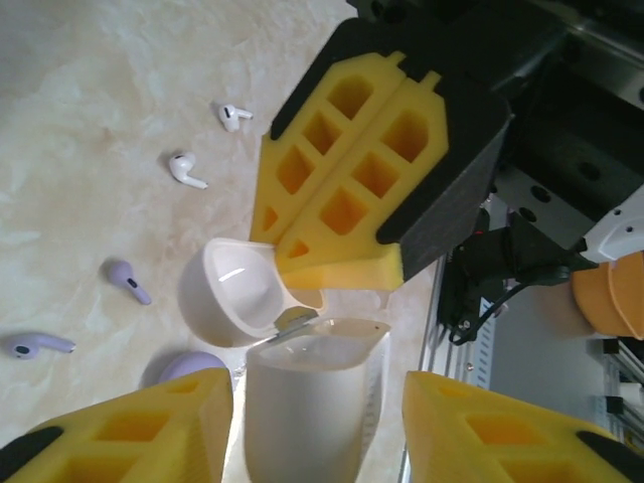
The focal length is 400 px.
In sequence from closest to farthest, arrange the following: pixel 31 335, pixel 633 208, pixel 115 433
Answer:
pixel 115 433
pixel 31 335
pixel 633 208

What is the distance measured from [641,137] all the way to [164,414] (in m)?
0.119

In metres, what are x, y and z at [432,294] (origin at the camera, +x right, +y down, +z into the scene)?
(0.137, 0.058, 0.463)

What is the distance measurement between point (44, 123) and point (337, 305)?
26.4 centimetres

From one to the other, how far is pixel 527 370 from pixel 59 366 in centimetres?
57.2

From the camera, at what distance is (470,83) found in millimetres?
84

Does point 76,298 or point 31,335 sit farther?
point 76,298

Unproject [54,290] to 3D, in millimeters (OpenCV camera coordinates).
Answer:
(-156, 27, 235)

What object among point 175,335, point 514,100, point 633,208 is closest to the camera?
point 514,100

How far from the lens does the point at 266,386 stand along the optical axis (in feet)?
0.248

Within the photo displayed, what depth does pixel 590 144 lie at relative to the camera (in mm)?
97

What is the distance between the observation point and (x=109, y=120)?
0.276 meters

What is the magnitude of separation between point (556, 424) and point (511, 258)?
1.369ft

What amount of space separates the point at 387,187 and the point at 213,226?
0.233 m

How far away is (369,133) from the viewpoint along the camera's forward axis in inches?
3.73

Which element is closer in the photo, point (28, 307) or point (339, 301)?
point (28, 307)

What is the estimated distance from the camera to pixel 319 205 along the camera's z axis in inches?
3.92

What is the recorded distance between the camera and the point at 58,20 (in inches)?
10.59

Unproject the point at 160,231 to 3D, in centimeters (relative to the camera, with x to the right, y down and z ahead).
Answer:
(-11.0, -0.9, 28.2)

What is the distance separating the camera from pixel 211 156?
1.051 ft

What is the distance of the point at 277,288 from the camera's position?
98 millimetres

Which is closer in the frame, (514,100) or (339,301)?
(514,100)

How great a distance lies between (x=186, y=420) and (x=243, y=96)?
1.089 feet
